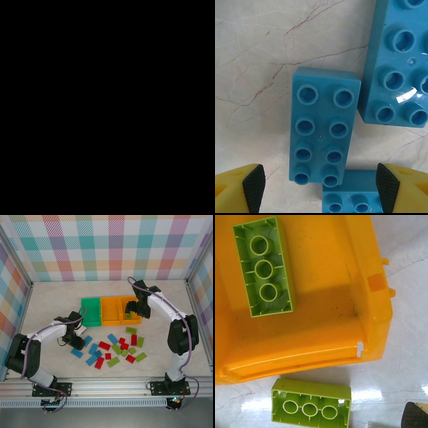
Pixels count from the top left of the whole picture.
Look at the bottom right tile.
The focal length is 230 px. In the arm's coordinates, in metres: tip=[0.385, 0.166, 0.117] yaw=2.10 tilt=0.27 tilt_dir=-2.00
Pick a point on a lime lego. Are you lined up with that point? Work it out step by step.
Lime lego: pixel (311, 405)
Spot straight below the gripper: (316, 358)
Offset right in the picture ~ -0.007 m
Offset up in the picture ~ -0.053 m
Picture right, in the arm's axes = (cos(yaw), sin(yaw)) = (cos(2.10), sin(2.10)) = (-0.505, 0.863)
Picture up, in the arm's axes = (-sin(yaw), cos(yaw)) = (-0.863, -0.505)
Move = offset right * picture right + offset up * picture up = -0.007 * (-0.505, 0.863) + (-0.053) * (-0.863, -0.505) = (0.049, 0.021) m
Goal = tip + move = (0.385, 0.166) + (0.049, 0.021) = (0.434, 0.187) m
Distance to move = sqrt(0.049**2 + 0.021**2) = 0.053 m
Lined up (within 0.02 m)? 0.053 >= 0.02, so no
